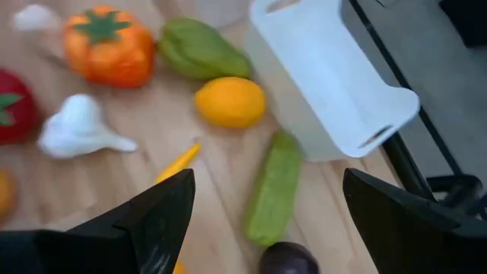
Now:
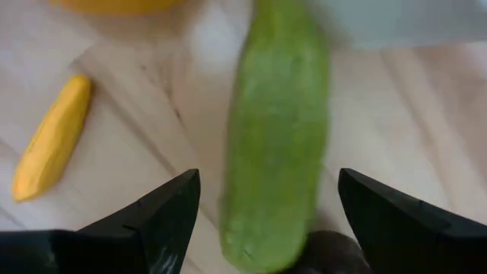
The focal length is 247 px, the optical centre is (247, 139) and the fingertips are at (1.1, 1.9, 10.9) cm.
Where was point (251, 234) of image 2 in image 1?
[260, 224]
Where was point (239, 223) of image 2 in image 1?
[255, 219]
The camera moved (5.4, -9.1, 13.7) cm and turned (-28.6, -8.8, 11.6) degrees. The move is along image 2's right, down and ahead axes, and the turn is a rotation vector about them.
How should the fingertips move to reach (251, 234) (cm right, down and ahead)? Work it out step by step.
Match in image 1: (260, 224)
Lens distortion: small
Without the rotation = (260, 224) rotated by (28.6, 8.8, -11.6) degrees = (302, 90)
Disparity in y = 90 − 234 = -144 px
Pixels from centre = 90 − 139 = -49 px
Depth = (focal length × move down − pixels from centre × move ahead) / disparity = (247 × (-9.1) − (-49) × 13.7) / (-144) = (-2247.7 − (-671.3)) / (-144) = -1576.4 / (-144) = 10.9 cm
Right of the camera = (x − centre x) × depth / focal length = (251 − 247) × 10.9 / 247 = 0.2 cm
Down from the camera = (y − centre y) × depth / focal length = (234 − 139) × 10.9 / 247 = 4.2 cm
Offset = (right, down, depth) − fingertips = (0.2, 4.2, 10.9) − (1.1, 1.9, 10.9) = (-0.9, 2.3, 0.0) cm
Would closing now pinch that exact spot? no
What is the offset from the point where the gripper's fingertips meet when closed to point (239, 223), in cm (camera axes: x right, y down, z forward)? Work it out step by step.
Match in image 1: (255, 219)
Lens distortion: small
Without the rotation = (255, 219) rotated by (28.6, 8.8, -11.6) degrees = (296, 86)
Disparity in y = 86 − 223 = -137 px
Pixels from centre = 86 − 139 = -53 px
Depth = (focal length × move down − pixels from centre × move ahead) / disparity = (247 × (-9.1) − (-53) × 13.7) / (-137) = (-2247.7 − (-726.1)) / (-137) = -1521.6 / (-137) = 11.1 cm
Right of the camera = (x − centre x) × depth / focal length = (239 − 247) × 11.1 / 247 = -0.4 cm
Down from the camera = (y − centre y) × depth / focal length = (223 − 139) × 11.1 / 247 = 3.8 cm
Offset = (right, down, depth) − fingertips = (-0.4, 3.8, 11.1) − (1.1, 1.9, 10.9) = (-1.5, 1.9, 0.2) cm
Would closing now pinch that exact spot? no
